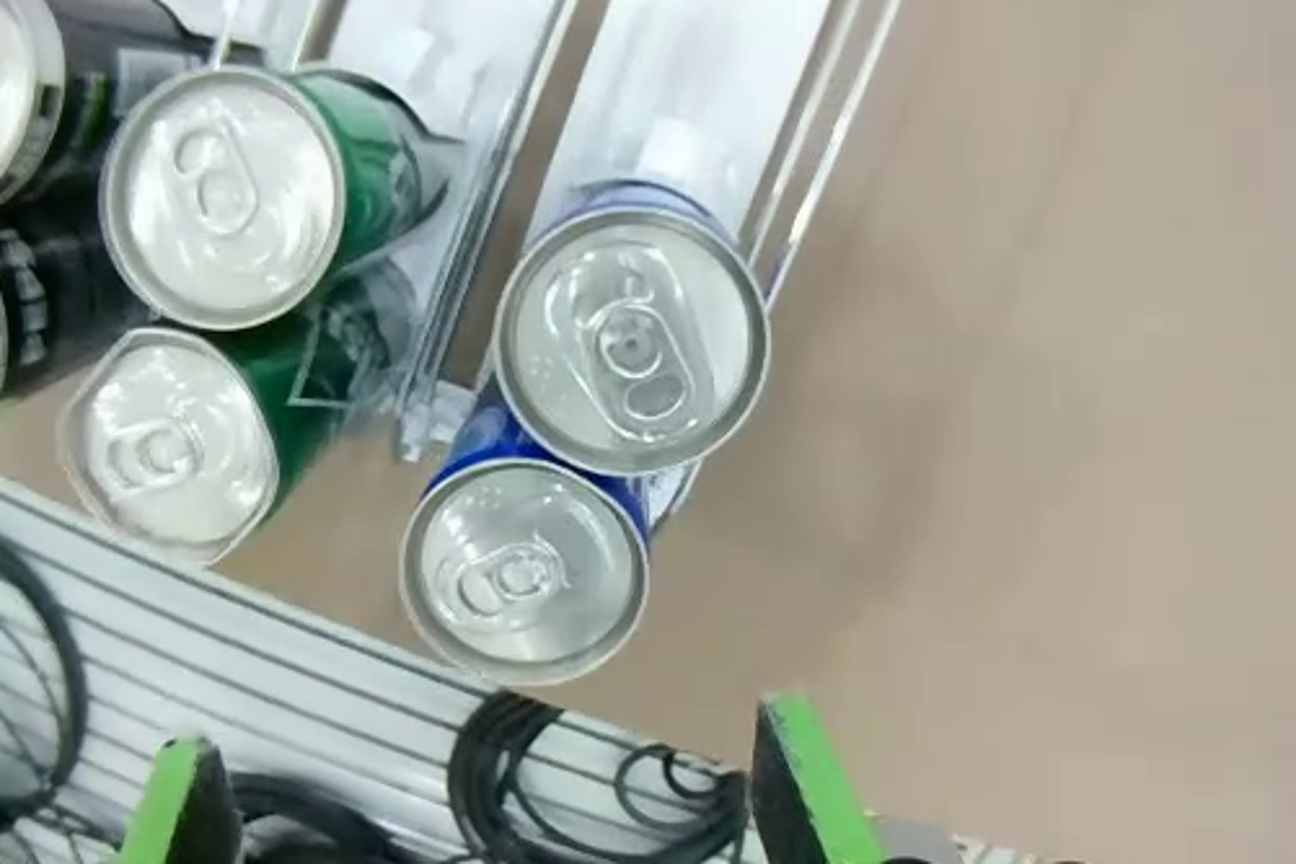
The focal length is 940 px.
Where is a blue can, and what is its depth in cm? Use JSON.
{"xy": [526, 549], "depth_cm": 18.7}
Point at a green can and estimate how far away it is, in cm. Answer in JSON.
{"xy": [192, 433], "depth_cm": 18.1}
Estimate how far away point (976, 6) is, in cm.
26.4
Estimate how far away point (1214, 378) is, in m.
0.303
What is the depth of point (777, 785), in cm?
12.3
